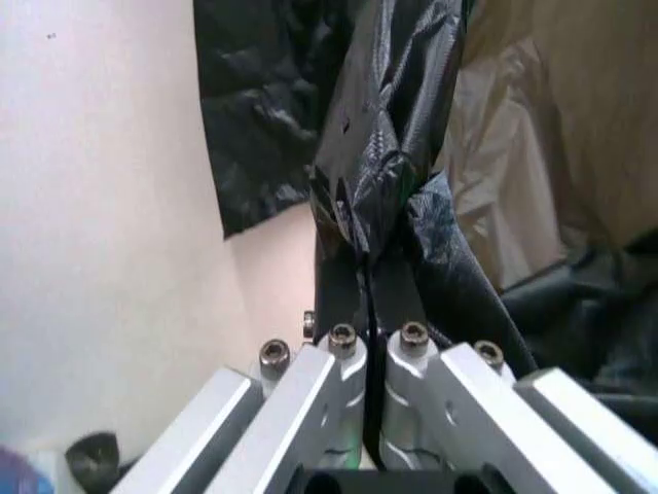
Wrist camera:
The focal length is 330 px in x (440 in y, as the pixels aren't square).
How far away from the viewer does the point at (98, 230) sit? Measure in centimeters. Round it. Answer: 41
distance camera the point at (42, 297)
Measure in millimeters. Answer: 408
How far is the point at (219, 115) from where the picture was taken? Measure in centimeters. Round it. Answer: 36
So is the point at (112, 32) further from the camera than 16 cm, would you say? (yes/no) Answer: yes
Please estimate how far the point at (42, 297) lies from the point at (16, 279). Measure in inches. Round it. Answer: 1
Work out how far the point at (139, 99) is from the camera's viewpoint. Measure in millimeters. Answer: 386
